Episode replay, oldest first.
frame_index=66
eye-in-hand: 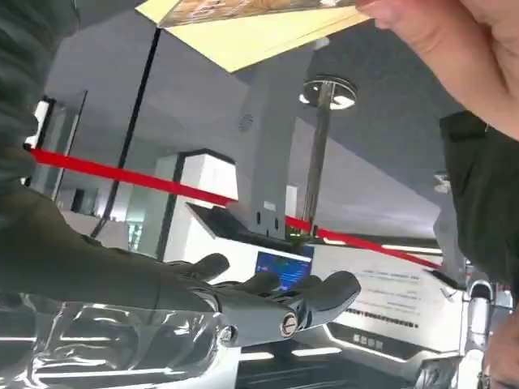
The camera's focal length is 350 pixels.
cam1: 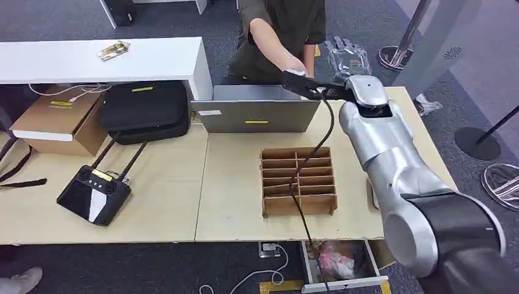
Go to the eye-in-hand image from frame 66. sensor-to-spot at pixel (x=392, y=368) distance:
6.6 m
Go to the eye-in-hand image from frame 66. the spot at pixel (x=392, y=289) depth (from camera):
7.0 m
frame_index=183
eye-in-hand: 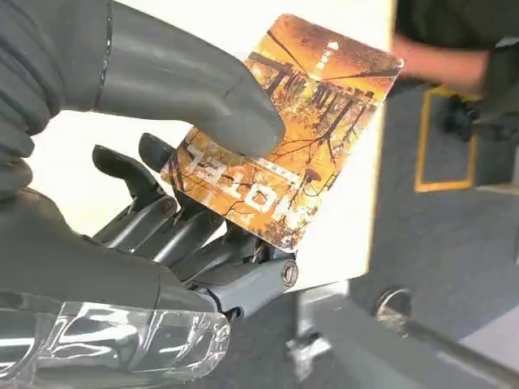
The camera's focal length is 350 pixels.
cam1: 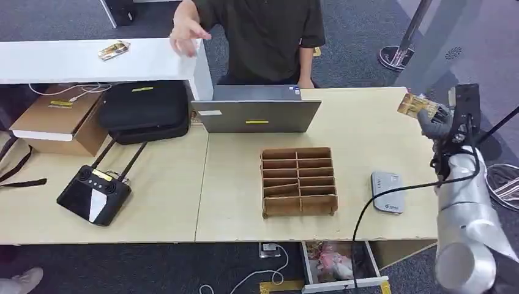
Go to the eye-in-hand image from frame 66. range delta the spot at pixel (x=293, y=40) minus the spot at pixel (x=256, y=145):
-0.9 m
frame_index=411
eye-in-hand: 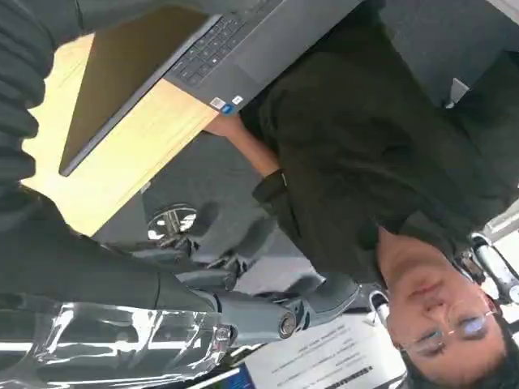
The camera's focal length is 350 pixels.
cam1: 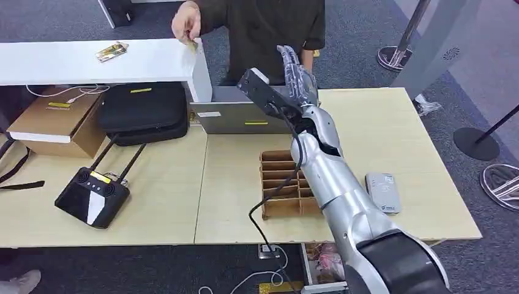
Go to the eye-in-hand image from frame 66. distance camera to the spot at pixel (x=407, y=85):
1.9 m
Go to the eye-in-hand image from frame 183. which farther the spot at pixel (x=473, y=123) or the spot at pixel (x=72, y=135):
the spot at pixel (x=473, y=123)
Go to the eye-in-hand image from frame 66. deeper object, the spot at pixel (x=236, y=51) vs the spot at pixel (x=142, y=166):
the spot at pixel (x=142, y=166)
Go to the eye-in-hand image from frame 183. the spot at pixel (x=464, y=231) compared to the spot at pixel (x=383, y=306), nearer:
the spot at pixel (x=383, y=306)
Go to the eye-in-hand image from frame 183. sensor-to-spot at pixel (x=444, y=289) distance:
2.2 m
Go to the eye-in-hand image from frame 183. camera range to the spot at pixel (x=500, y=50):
0.6 m
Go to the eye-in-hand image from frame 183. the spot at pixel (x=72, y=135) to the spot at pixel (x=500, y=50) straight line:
0.7 m
